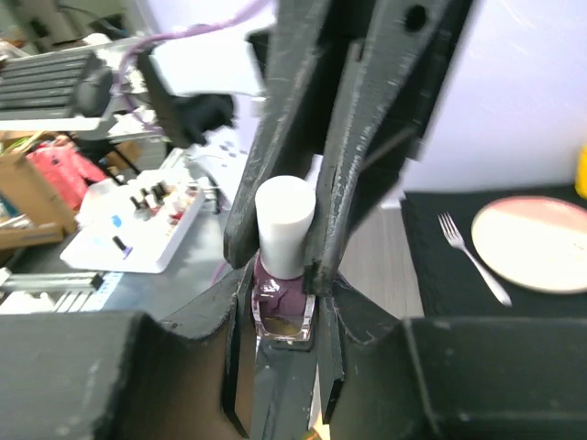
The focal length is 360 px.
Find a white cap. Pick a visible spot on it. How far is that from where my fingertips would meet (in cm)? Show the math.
Where the fingertips would meet: at (288, 263), depth ≈ 14.9 cm
White cap: at (286, 197), depth ≈ 9.5 cm
Ahead = object depth − fingertip depth = 9.5 − 14.9 = -5.4 cm
Right of the fingertips ≈ 0.1 cm
Down from the fingertips ≈ -2.4 cm
Straight-line distance = √(ahead² + right² + down²) = √((-5.4)² + 0.1² + (-2.4)²) = 5.9 cm
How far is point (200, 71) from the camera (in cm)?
36.3
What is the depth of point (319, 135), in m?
0.119
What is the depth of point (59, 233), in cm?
226.9
